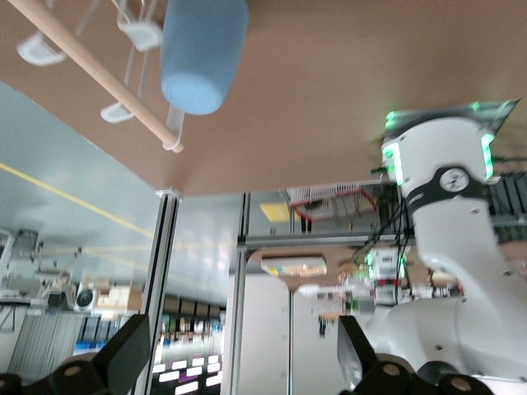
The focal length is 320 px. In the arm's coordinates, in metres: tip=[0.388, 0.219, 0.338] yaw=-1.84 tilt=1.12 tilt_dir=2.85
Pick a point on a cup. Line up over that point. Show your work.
Cup: pixel (202, 53)
Going straight down, the gripper lands: above the image
Offset right in the image ~ -0.049 m
Offset up in the image ~ -0.022 m
Image right, in the arm's axes = (cos(yaw), sin(yaw)) = (cos(-1.84), sin(-1.84)) = (-0.266, -0.964)
Image up, in the arm's axes = (-sin(yaw), cos(yaw)) = (0.964, -0.266)
Move = offset right * image right + offset up * image up = -0.049 * (-0.266, -0.964) + (-0.022) * (0.964, -0.266) = (-0.008, 0.053) m
Goal = tip + move = (0.388, 0.219) + (-0.008, 0.053) = (0.380, 0.272) m
Length of the move = sqrt((-0.008)**2 + 0.053**2) = 0.054 m
Lined up before moving (within 0.02 m)? 0.054 >= 0.02, so no
